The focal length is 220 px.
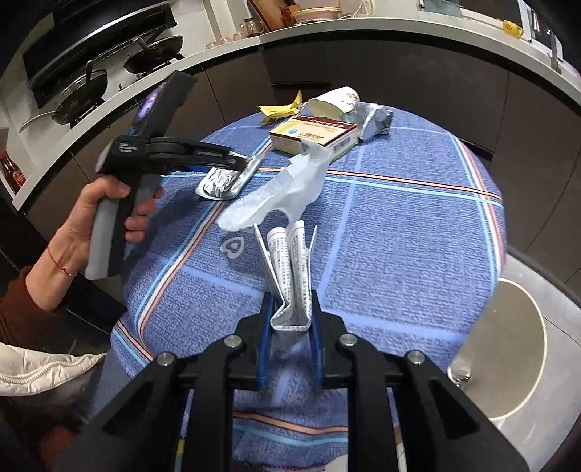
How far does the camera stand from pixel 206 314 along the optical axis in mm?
173

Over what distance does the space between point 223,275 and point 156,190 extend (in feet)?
0.373

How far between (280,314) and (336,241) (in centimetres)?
10.8

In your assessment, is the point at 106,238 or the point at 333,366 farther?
the point at 106,238

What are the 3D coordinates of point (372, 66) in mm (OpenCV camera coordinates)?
(290, -623, 580)

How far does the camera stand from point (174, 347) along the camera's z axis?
0.157m

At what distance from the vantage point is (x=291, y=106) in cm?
42.5

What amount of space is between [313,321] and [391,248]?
0.116 metres

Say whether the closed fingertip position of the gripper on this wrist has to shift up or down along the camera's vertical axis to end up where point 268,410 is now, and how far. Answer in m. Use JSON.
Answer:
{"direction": "down", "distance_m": 0.080}

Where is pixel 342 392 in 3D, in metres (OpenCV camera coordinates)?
(0.033, 0.099, 0.119)

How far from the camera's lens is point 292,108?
42.0 cm

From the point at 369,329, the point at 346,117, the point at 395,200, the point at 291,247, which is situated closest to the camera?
the point at 291,247

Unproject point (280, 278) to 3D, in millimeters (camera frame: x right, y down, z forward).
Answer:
(-5, 18, 108)

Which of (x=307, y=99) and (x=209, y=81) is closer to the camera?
(x=209, y=81)

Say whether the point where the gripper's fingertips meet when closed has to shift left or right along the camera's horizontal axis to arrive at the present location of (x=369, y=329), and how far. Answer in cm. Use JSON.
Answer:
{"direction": "right", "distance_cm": 5.3}

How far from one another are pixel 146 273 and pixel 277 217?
0.166 meters

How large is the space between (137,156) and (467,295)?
11.52 inches

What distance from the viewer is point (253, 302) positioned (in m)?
0.174

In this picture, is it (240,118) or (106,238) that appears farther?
(240,118)

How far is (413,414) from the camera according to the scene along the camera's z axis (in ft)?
0.148

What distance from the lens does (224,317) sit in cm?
16.8

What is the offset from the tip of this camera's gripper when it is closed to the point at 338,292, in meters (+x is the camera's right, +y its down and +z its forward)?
(0.035, 0.002, 0.035)

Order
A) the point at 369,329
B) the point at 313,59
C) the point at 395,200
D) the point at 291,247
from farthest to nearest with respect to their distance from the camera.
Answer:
the point at 313,59
the point at 395,200
the point at 369,329
the point at 291,247

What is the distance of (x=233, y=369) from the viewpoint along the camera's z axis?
0.066 meters

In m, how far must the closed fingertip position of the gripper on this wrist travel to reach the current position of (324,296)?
0.043

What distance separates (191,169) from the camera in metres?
0.328

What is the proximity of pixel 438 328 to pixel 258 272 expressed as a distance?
0.154 m
